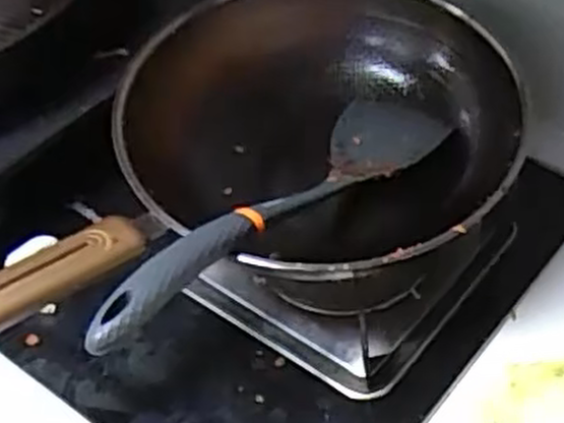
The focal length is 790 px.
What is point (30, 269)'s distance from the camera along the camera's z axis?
524 millimetres

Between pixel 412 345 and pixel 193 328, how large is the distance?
178 mm

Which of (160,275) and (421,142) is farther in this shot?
(421,142)

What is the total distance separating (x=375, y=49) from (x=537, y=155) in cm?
19.8

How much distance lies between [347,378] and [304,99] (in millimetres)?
241

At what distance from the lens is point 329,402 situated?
24.04 inches

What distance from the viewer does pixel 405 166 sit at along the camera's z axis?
0.648 metres

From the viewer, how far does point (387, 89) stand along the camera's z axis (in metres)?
0.691

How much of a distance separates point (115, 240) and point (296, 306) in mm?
183

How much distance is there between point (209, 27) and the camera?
69.5 cm

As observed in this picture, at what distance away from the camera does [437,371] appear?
2.008 feet

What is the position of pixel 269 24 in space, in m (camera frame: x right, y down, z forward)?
(-0.006, -0.156, 0.703)

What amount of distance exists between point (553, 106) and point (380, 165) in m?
0.217

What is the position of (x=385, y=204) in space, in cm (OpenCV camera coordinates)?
(8.4, -0.5, 63.3)

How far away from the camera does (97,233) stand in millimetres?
543

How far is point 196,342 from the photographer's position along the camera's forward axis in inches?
25.92

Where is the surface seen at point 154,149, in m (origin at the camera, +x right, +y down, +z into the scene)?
(-0.095, -0.047, 0.665)

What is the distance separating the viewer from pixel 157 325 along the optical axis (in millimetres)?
667

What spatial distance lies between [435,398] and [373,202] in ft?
0.533
